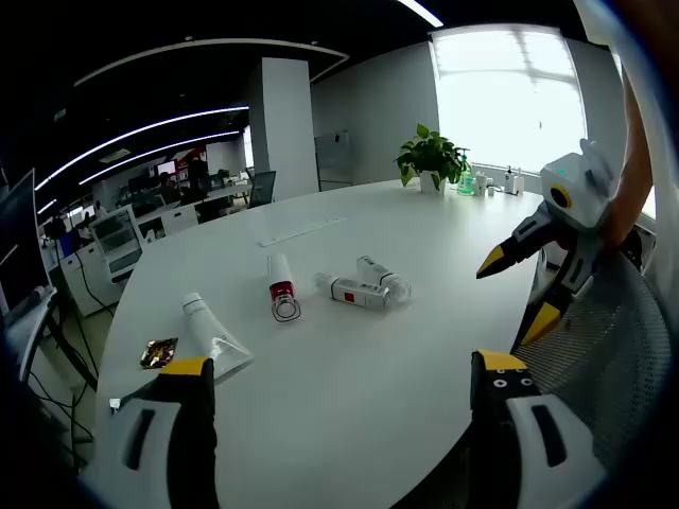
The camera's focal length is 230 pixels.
> Is the white squeeze tube located at 215,332 at a shallower depth than point 308,203? Answer yes or no.
Yes.
> Depth comparison between point 427,102 and the white round table located at 424,227: which is farther?
Point 427,102.
> From the camera's viewpoint, is point 302,350 closer in than point 308,153? Answer yes or no.
Yes.
> How far away does point 415,71 sit from the point where this was shot?
211.9 cm.
> depth of point 420,361
21.5 cm.
